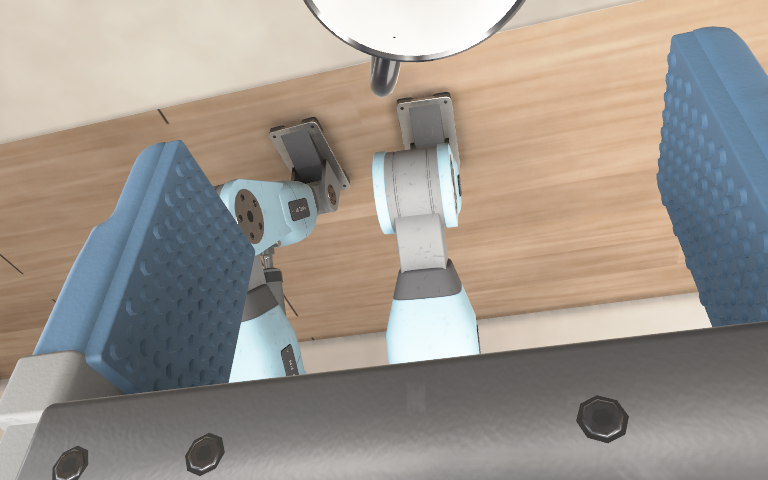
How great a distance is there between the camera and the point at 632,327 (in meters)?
1.88

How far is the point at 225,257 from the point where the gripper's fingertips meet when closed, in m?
0.05

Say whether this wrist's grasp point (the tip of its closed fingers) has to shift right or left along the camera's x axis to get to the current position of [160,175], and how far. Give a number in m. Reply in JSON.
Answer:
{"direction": "left", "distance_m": 0.053}

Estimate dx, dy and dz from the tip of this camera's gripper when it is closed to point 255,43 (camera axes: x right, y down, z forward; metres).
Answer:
(-0.102, -0.125, 0.309)

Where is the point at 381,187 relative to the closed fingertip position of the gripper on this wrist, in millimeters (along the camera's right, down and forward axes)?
(-13, -60, 765)

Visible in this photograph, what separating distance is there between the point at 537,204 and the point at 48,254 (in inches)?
56.59

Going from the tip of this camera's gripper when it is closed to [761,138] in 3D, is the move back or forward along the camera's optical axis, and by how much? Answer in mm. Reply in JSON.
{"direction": "back", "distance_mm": 45}

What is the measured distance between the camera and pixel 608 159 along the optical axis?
149.3 cm

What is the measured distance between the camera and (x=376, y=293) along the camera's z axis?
1.94m

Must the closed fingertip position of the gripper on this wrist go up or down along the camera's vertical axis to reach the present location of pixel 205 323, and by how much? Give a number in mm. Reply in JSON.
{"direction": "down", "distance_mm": 34}

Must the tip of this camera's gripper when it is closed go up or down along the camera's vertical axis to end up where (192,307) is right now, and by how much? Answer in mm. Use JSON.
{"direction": "down", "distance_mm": 30}

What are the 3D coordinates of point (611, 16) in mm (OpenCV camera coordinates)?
(452, -444, 1208)

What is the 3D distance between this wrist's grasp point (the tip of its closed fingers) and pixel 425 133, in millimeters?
1282

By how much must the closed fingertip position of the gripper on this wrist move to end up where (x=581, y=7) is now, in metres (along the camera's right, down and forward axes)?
(0.125, -0.141, 0.283)

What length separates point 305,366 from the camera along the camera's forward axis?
2.11 meters

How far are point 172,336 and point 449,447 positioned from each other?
68 millimetres

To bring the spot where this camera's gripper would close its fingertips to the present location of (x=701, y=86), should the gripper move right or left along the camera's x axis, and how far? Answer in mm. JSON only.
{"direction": "right", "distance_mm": 41}

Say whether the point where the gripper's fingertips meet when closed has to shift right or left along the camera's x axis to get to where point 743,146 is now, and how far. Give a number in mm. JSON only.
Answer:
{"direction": "right", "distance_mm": 42}

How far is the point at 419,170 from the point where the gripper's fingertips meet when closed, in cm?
76.8
